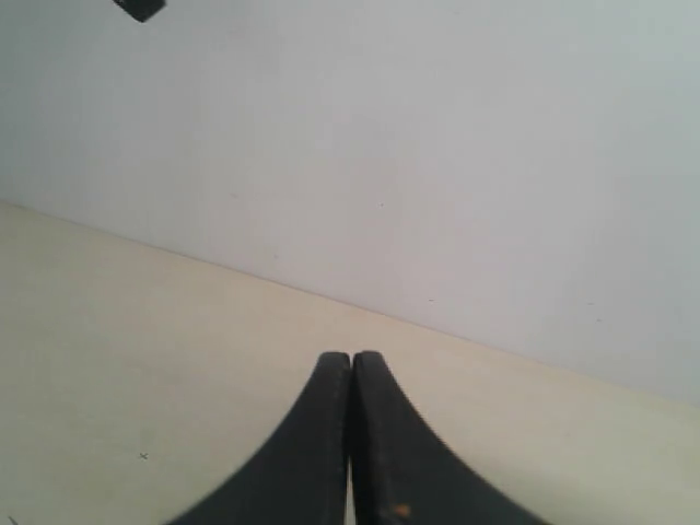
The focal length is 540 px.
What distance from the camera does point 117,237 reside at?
896 millimetres

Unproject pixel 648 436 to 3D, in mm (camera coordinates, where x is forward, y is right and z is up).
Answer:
(606, 333, -218)

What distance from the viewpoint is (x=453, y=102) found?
65.7cm

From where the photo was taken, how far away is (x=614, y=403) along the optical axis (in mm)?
659

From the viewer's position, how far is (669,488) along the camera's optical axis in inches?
21.14

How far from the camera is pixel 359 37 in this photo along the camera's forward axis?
66.9cm

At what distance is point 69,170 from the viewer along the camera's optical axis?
898 millimetres

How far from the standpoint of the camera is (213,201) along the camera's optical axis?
2.698 feet

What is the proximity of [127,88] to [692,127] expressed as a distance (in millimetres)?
739

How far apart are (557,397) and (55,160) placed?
2.761 ft

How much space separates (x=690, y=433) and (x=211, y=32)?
0.773 m

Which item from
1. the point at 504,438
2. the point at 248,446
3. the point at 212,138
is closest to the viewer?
the point at 248,446

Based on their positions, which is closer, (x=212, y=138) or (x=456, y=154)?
(x=456, y=154)

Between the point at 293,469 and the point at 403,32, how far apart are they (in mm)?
646

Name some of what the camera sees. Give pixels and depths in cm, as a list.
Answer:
- pale wall [438, 143]: 67.9 cm

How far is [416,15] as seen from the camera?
0.638m

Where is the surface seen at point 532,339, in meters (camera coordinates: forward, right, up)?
(0.725, 0.245, -0.131)

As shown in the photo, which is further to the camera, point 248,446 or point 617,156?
point 617,156
